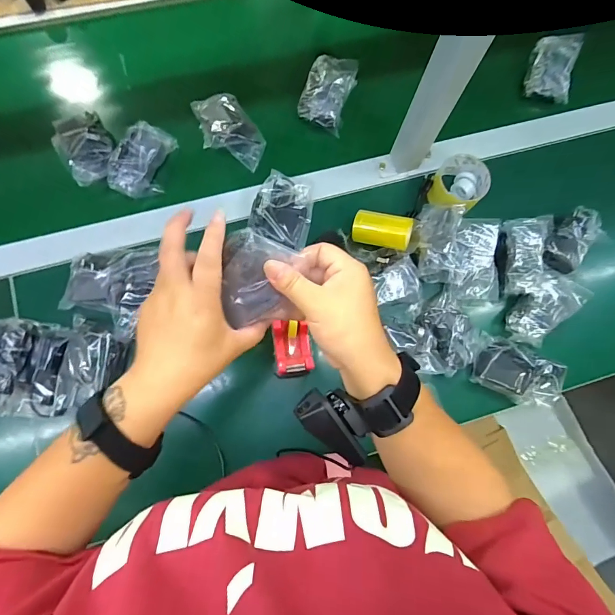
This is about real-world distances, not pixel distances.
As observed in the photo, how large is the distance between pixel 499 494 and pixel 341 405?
144 mm

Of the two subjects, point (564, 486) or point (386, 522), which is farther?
point (564, 486)

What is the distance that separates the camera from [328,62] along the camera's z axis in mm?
662

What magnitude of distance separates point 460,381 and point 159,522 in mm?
477

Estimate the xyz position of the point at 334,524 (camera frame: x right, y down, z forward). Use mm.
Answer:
(16, 133, 236)

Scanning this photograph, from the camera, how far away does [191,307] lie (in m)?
0.289

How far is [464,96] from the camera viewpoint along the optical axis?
70.7 cm

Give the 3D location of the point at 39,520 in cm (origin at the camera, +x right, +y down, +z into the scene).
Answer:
(-19.4, 15.3, 27.8)

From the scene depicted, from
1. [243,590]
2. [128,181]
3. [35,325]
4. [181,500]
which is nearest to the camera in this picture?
[243,590]

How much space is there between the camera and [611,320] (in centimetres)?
85.0

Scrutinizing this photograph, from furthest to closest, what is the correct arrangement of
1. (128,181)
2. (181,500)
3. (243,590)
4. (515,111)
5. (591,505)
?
(591,505) → (515,111) → (128,181) → (181,500) → (243,590)

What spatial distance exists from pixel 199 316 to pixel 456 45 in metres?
0.435

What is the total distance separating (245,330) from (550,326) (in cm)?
48.9

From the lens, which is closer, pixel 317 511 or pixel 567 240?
pixel 317 511

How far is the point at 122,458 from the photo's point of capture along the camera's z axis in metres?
0.298

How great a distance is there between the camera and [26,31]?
2.216 ft

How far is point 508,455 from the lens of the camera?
829 mm

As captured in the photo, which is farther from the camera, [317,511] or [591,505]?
[591,505]

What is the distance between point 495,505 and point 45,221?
1011mm

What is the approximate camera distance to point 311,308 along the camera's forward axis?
0.288 m

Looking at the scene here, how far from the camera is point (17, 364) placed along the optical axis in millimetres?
513

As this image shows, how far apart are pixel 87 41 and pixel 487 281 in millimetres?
805

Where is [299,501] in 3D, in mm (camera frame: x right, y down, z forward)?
(-5, 130, 259)
